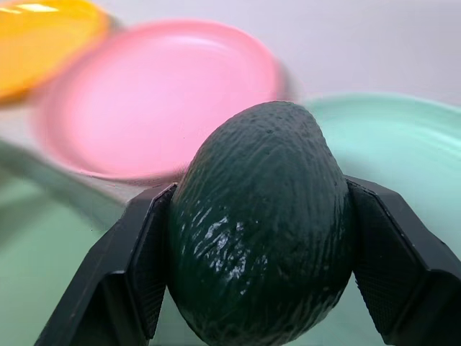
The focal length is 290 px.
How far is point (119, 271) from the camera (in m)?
0.058
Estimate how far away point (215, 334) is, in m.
0.066
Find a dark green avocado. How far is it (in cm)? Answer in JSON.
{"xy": [263, 232], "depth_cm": 6.3}
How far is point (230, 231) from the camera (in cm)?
6.4
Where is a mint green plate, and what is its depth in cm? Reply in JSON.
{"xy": [53, 218], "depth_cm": 19.1}
